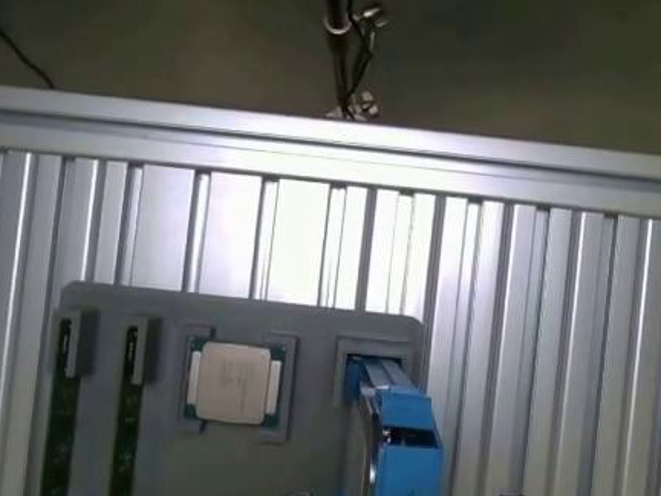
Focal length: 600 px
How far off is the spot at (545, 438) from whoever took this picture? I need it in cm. 33.4 cm.
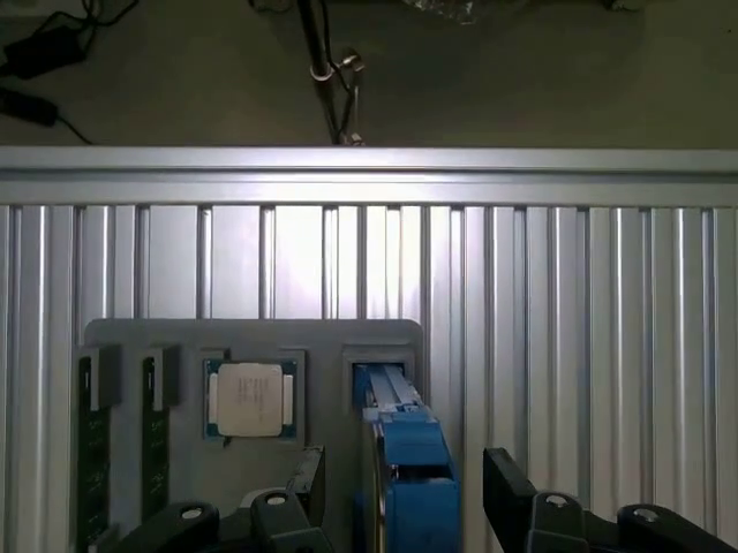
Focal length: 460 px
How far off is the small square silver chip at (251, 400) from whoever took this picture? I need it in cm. 25.8 cm.
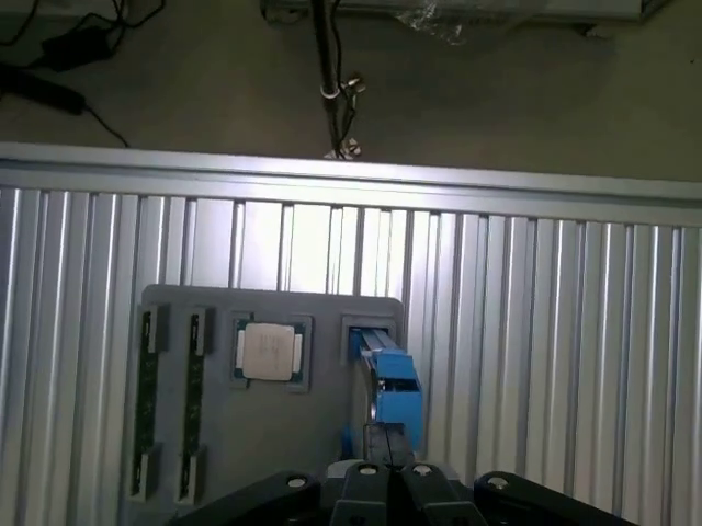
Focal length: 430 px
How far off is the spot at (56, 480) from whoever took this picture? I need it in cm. 33.8 cm.
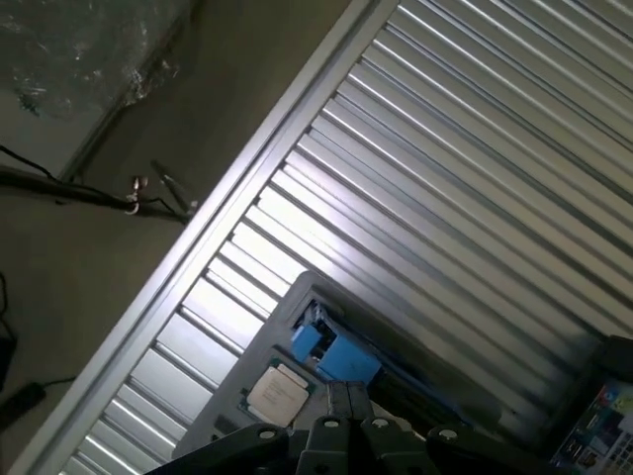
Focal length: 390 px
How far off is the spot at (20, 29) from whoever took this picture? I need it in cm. 95.1 cm.
